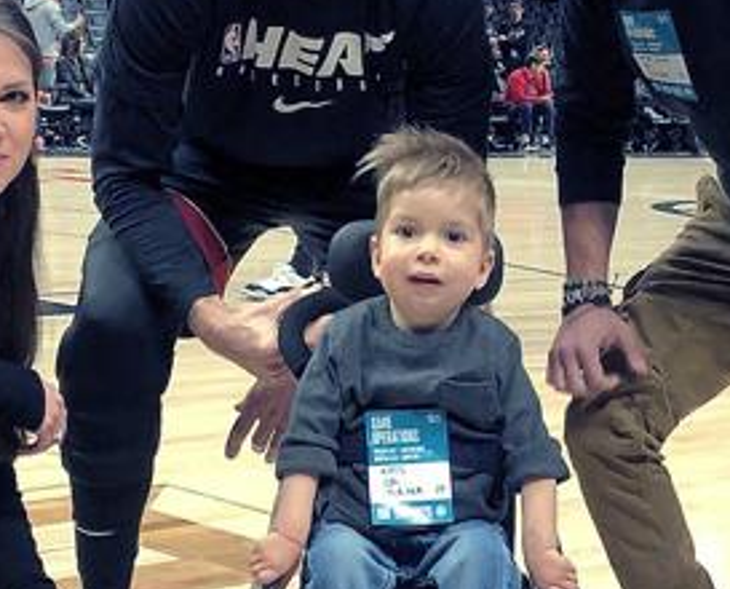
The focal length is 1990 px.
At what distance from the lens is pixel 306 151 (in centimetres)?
353

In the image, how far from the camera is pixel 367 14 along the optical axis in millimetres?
3373

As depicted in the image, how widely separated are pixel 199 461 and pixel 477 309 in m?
2.51

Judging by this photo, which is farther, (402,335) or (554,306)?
(554,306)

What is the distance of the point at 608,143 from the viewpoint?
134 inches

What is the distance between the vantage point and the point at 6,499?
2.90m

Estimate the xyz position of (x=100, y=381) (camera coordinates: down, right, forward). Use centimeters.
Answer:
(14, -44, 327)

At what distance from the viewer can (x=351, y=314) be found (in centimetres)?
279

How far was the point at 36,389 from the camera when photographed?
2712 millimetres

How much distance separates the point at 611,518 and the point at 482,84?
80 centimetres

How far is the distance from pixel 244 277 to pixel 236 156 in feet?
19.0

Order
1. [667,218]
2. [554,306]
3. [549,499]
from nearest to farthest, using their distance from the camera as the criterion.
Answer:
1. [549,499]
2. [554,306]
3. [667,218]

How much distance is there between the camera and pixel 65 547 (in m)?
4.33

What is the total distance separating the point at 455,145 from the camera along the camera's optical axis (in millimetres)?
2754

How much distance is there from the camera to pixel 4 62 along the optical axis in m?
2.67

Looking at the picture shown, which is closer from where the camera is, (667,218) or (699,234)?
(699,234)

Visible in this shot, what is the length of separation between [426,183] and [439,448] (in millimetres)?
361

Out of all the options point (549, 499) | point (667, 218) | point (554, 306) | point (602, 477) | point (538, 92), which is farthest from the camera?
point (538, 92)

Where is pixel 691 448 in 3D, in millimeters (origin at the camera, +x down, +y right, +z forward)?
(434, 921, 5603)

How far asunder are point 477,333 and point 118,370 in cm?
75

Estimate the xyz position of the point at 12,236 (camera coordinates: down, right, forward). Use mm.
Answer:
(-81, -495, 2793)

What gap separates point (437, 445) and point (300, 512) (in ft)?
0.75

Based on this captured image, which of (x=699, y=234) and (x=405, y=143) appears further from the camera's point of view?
(x=699, y=234)
